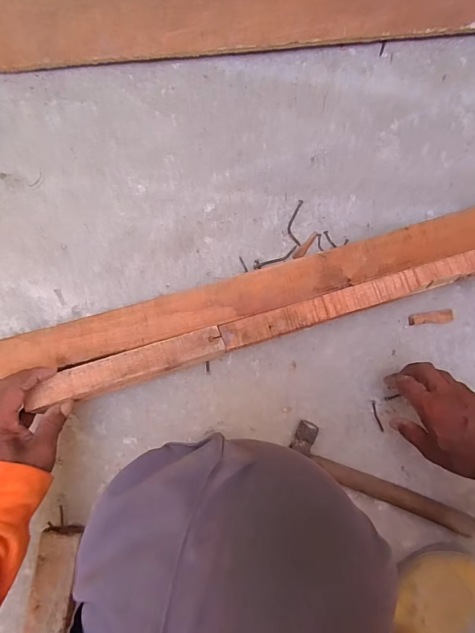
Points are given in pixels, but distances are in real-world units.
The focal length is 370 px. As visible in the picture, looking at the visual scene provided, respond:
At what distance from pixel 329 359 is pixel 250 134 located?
1.141 feet

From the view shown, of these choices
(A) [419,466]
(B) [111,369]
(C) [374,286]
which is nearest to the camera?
(B) [111,369]

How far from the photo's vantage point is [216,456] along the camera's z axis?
172mm

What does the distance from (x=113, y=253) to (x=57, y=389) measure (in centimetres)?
19.9

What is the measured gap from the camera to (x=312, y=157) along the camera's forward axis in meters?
0.544

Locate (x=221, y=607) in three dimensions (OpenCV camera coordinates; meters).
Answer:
(-0.006, 0.110, 0.139)

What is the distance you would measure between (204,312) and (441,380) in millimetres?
302

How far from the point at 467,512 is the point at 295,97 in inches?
25.89

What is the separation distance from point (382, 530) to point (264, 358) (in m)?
0.300

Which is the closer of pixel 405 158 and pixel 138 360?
pixel 138 360

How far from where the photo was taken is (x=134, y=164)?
0.522m

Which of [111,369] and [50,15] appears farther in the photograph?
[50,15]

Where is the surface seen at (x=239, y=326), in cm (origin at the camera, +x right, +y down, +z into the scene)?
(0.2, 1.2, 47.4)

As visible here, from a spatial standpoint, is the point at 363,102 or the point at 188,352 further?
the point at 363,102

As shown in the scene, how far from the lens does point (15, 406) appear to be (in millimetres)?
384

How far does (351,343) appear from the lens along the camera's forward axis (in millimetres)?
532

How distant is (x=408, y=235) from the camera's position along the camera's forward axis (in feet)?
1.621

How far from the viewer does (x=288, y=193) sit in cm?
53.9

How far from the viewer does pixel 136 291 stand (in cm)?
51.7

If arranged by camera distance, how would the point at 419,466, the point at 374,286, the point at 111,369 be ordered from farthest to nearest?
the point at 419,466
the point at 374,286
the point at 111,369

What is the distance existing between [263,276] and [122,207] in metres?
0.224

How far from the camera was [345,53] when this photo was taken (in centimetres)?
55.0

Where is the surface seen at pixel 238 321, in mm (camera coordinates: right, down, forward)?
(2, 7, 474)
